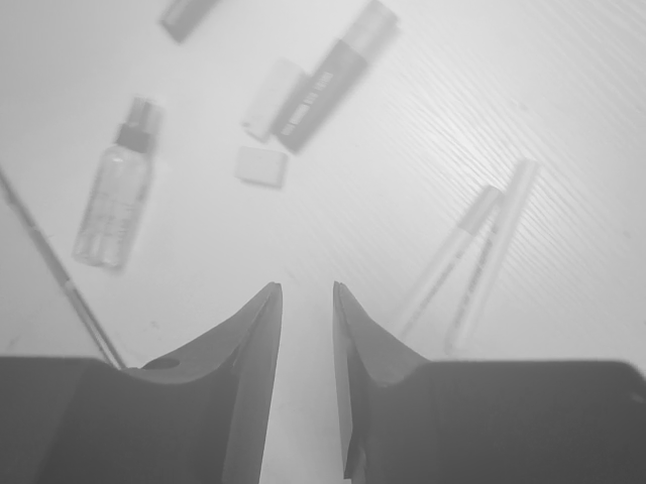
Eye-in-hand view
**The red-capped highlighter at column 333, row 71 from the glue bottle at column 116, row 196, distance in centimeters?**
~17.9 cm.

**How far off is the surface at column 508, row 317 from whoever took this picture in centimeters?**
~23.2 cm.

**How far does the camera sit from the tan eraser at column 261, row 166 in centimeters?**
~26.5 cm.

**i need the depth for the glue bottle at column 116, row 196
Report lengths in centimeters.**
~28.9 cm.

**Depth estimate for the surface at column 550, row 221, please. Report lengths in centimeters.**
~22.6 cm.

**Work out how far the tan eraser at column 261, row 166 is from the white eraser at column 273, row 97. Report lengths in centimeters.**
~4.7 cm.

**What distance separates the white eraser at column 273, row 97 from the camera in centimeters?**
~26.5 cm.

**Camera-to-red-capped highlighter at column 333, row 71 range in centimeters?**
~24.9 cm.

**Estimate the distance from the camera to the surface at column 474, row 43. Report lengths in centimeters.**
~23.8 cm.

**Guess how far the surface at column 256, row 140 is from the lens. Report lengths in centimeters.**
~27.8 cm.

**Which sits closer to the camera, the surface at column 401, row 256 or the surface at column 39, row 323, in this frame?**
The surface at column 401, row 256.

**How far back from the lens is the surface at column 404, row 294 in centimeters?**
~25.0 cm.

